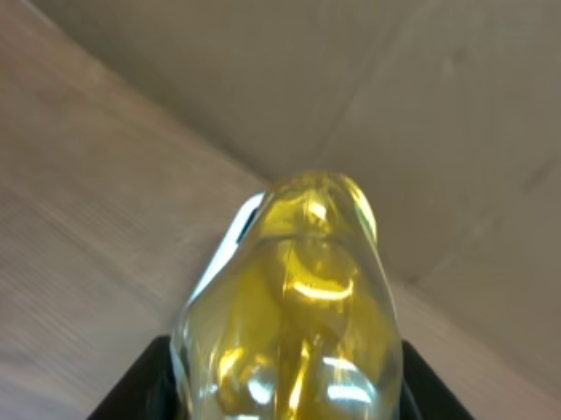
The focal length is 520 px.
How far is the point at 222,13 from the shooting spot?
17.10 inches

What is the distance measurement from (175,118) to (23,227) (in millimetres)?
180

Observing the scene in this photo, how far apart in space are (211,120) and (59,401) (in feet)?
0.935

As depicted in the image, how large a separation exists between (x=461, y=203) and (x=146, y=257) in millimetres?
264

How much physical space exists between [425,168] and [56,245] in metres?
0.305

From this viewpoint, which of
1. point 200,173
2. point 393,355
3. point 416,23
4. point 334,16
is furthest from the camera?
point 200,173

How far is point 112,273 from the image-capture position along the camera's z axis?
430 millimetres

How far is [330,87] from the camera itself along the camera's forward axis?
417 millimetres

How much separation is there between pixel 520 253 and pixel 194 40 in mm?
338

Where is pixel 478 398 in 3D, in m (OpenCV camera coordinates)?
(0.178, 0.169, 0.469)

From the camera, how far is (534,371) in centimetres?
49.1

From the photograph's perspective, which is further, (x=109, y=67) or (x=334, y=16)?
(x=109, y=67)

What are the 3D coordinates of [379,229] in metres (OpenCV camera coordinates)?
(0.093, 0.017, 0.486)

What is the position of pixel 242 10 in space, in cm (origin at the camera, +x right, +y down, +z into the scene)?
(-3.1, -16.6, 42.0)

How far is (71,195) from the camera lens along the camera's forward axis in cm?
45.4

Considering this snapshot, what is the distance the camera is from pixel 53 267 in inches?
16.45

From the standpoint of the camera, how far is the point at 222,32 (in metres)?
0.447

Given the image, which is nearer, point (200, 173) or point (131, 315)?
point (131, 315)

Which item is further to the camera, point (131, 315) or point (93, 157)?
point (93, 157)

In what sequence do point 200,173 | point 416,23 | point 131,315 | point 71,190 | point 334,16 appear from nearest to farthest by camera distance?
point 416,23 → point 334,16 → point 131,315 → point 71,190 → point 200,173

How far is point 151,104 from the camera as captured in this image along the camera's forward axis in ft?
1.744

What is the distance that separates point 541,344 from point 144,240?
0.362m

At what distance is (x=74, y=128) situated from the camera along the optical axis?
19.26 inches
